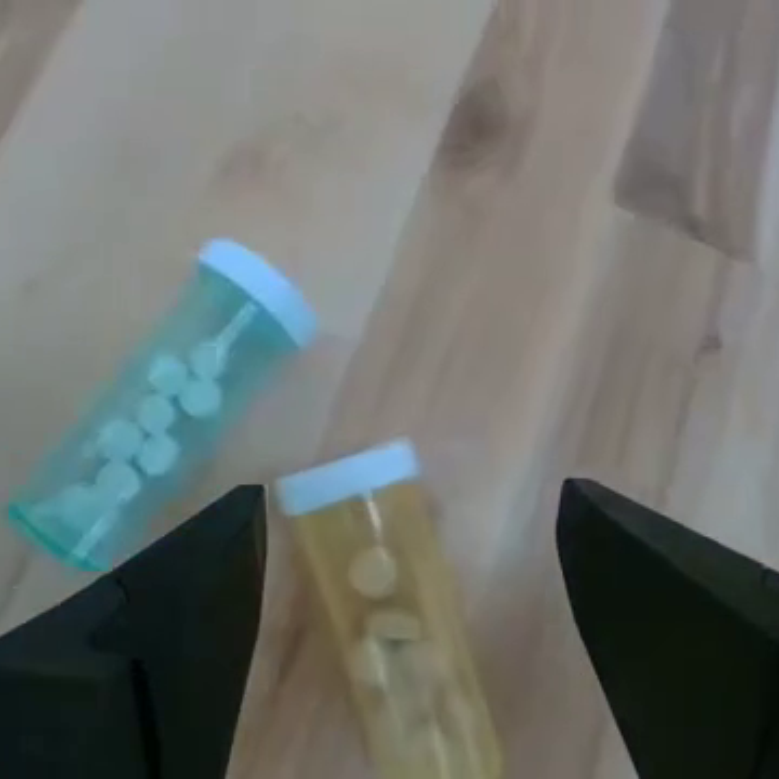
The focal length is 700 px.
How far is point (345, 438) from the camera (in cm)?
14.9
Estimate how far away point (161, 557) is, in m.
0.08
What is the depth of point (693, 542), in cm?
8.3
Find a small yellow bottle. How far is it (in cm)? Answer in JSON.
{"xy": [416, 723], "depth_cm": 13.8}
